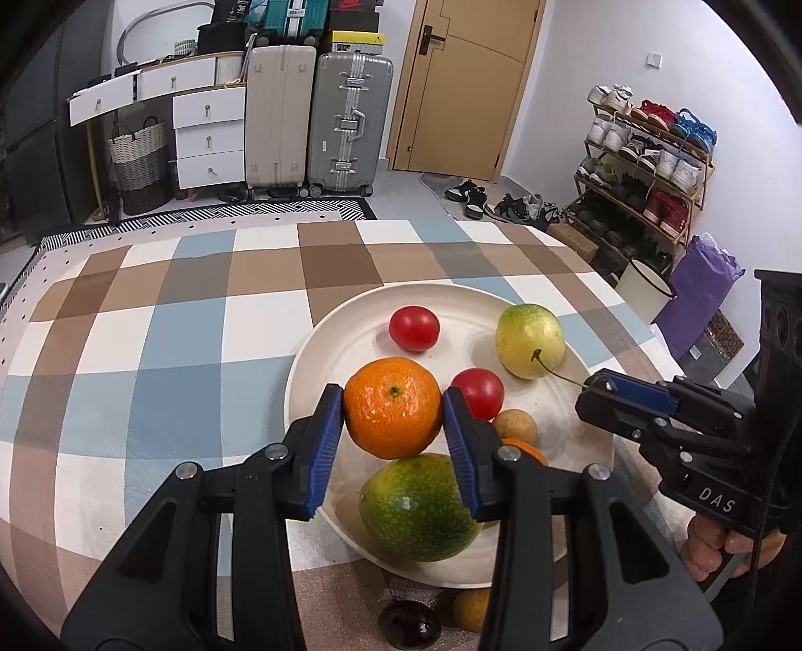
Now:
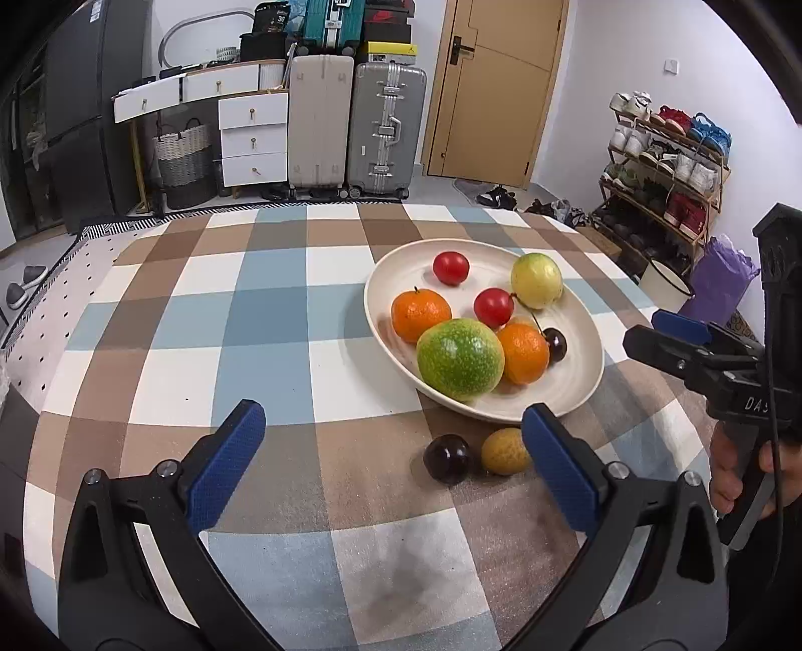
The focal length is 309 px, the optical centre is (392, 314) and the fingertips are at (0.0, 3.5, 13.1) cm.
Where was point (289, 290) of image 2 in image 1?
[200, 369]
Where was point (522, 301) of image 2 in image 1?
[510, 370]
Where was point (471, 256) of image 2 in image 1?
[441, 304]
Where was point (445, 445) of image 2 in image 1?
[406, 618]
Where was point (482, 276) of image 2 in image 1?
[457, 332]
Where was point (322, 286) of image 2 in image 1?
[240, 363]
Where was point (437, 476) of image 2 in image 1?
[397, 647]
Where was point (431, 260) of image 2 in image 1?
[386, 316]
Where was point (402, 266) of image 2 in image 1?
[346, 330]
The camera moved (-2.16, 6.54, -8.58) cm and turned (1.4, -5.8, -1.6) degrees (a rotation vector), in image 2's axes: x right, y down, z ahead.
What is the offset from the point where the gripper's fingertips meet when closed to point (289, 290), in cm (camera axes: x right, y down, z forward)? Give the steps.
Same point in image 1: (200, 369)
Lens distortion: too large to triangulate
Estimated depth ~ 28.9 cm
Right of the camera ~ -10.0 cm
Down from the camera ~ -2.3 cm
Offset = (right, down, depth) - fingertips = (-10.0, -2.3, 28.9) - (0.0, 3.5, 13.1) = (-10.0, -5.8, 15.8) cm
Is that point where the fingertips would close? no
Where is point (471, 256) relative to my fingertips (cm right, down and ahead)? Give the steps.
Same point in image 1: (441, 304)
Lens distortion: small
Without the rotation = (441, 304) rotated by (-1.4, 5.8, 1.6) degrees = (474, 313)
Parallax in y = 313 - 256 = 57 px
Pixels from centre = 313 - 314 = -1 px
Depth = (focal length * move down - pixels from centre * move ahead) / parallax = (309 * 6.54 - (-1) * (-8.58)) / 57 = (2020.86 - 8.58) / 57 = 2012.28 / 57 = 35.3 cm
Right of the camera ~ 9.3 cm
Down from the camera ~ -6.9 cm
Offset = (right, down, depth) - fingertips = (9.3, -6.9, 35.3) - (0.0, 3.5, 13.1) = (9.3, -10.4, 22.2) cm
Is that point where the fingertips would close? no
